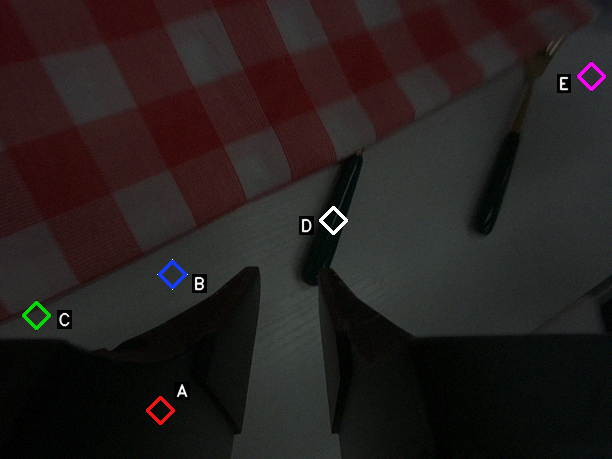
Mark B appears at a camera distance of 0.188 metres.
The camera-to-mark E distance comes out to 0.310 metres.
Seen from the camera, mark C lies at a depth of 0.167 metres.
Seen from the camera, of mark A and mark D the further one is mark D.
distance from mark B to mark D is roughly 0.091 metres
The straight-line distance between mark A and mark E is 0.397 metres.
